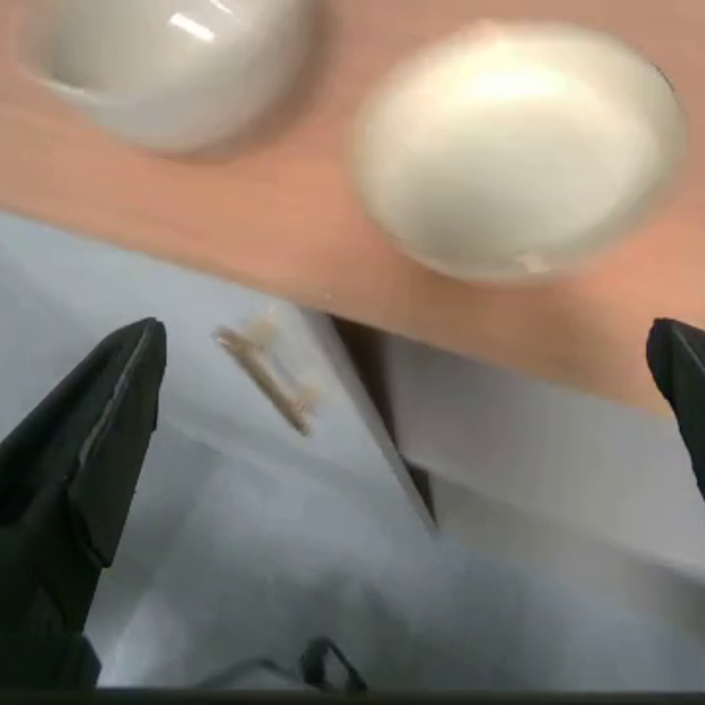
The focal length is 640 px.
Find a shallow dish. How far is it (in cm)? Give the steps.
Pixel: (517, 143)
Opposite edges: (406, 253), (618, 41)
Apparent size = √((618 − 406)² + (253 − 41)²) = 300 px
True size ≈ 14.7 cm
Distance = focal length × true size / apparent size = 640 × 14.7 / 300 = 31.4 cm
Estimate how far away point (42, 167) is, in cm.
41.5
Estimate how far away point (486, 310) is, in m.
0.282
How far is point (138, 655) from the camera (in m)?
1.052
